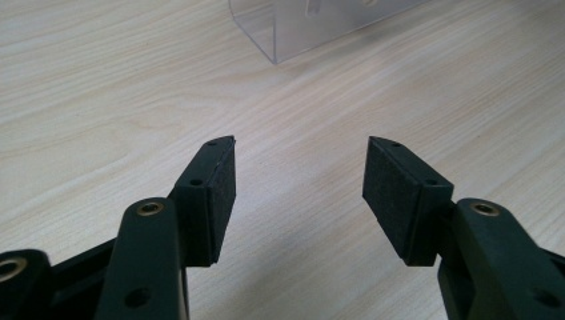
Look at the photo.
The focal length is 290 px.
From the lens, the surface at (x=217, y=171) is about 8.5 centimetres away.
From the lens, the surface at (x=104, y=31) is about 21.5 centimetres away.
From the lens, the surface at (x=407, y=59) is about 20.6 centimetres away.
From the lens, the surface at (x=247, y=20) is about 22.4 centimetres away.
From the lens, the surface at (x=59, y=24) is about 21.7 centimetres away.
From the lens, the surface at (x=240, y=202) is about 14.6 centimetres away.
